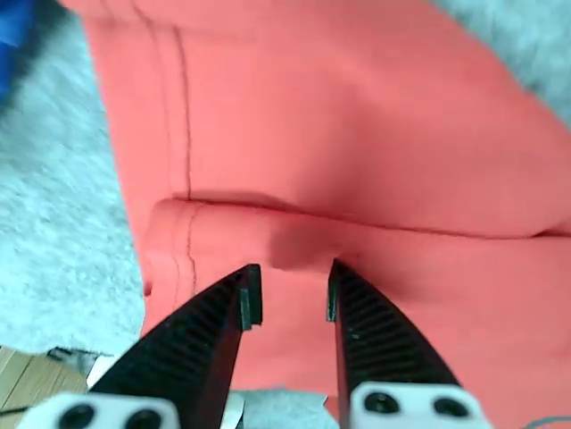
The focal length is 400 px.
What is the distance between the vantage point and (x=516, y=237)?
135mm

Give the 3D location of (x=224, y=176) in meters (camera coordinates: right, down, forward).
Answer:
(-0.017, -0.011, 0.139)

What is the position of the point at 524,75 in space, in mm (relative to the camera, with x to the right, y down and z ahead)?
(67, -36, 109)

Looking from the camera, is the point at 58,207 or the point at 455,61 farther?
the point at 58,207

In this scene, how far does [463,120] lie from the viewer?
111mm

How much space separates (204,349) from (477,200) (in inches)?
3.69

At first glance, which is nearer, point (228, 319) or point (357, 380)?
point (357, 380)

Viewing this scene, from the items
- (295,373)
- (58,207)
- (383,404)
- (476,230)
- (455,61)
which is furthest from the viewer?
(295,373)

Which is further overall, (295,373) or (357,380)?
(295,373)

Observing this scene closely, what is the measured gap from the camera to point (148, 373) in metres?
0.09

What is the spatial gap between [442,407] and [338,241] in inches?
2.82

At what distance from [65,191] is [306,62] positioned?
109mm

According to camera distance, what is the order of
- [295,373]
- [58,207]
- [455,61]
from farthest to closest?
[295,373] > [58,207] > [455,61]

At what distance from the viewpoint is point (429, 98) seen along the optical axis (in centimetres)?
10.8

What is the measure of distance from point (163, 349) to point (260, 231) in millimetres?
58

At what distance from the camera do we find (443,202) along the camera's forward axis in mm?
128

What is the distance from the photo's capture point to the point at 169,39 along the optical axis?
0.11 metres

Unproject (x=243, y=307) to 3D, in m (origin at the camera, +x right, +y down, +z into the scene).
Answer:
(-0.009, 0.029, 0.122)

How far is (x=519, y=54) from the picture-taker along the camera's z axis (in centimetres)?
10.5

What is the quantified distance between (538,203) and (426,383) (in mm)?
77

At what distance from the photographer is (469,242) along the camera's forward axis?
0.14 m

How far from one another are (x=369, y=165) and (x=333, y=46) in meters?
0.04

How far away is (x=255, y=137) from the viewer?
0.415ft
